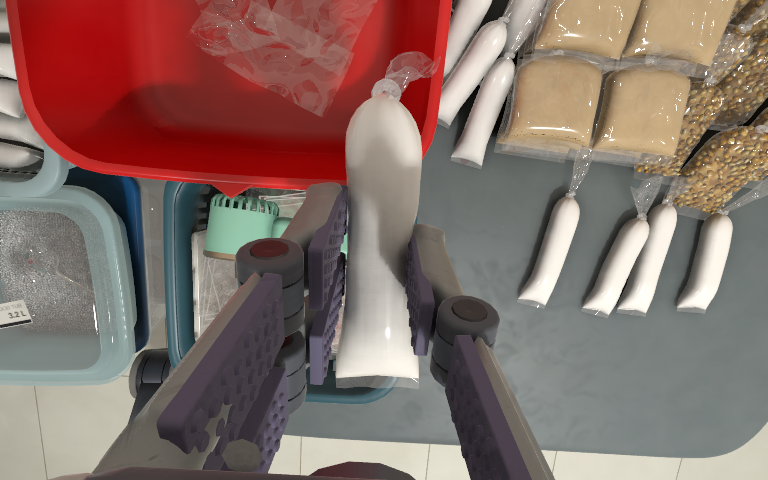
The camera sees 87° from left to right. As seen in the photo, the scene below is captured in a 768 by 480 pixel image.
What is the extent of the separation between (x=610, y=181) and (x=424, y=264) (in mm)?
405

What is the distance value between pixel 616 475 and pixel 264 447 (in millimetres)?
1614

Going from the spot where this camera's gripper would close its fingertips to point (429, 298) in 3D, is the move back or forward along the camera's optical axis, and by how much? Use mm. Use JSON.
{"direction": "back", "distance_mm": 29}

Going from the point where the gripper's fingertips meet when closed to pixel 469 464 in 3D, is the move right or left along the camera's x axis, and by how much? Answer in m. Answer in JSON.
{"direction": "right", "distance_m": 0.020}

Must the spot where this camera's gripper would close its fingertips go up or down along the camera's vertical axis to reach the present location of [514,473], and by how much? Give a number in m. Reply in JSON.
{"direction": "down", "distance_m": 0.027}

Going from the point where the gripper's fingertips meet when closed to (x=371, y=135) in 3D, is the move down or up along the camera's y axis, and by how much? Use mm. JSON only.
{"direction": "up", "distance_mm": 42}

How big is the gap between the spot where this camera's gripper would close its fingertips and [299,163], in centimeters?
11.0

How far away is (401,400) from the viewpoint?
500 mm

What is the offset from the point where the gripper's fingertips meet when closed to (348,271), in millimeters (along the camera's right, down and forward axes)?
(-9, 1, 6)

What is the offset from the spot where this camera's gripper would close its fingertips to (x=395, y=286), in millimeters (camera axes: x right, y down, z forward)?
(7, 6, 4)

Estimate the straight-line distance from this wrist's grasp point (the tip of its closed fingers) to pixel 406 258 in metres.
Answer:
0.012

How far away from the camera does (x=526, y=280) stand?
1.528 feet

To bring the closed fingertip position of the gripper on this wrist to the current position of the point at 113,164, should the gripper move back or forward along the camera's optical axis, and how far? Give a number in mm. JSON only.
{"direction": "forward", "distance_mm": 62}

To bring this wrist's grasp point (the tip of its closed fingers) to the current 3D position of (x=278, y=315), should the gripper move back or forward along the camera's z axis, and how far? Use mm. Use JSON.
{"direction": "back", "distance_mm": 47}

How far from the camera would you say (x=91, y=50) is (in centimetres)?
21.4

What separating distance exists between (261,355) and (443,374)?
46mm

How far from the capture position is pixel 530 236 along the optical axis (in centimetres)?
45.4

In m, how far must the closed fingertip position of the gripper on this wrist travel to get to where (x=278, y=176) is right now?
0.092

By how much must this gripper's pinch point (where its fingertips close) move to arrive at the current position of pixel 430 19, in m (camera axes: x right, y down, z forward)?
(0.025, -0.113, 0.059)

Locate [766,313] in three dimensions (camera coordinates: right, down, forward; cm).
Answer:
(44.9, 8.6, 47.6)
